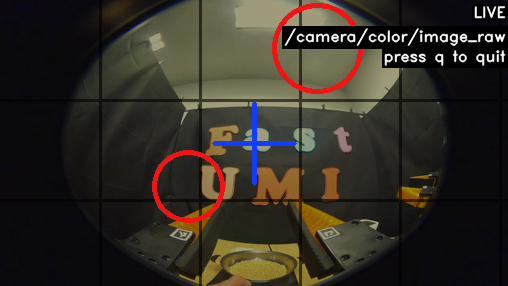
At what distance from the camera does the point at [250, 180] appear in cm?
approx. 85.6 cm
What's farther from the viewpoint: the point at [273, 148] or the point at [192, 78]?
the point at [192, 78]
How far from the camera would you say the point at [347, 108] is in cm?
approx. 203.7 cm
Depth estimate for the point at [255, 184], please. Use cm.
approx. 83.8 cm
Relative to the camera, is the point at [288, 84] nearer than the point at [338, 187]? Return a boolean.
false
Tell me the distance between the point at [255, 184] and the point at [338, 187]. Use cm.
approx. 65.9 cm
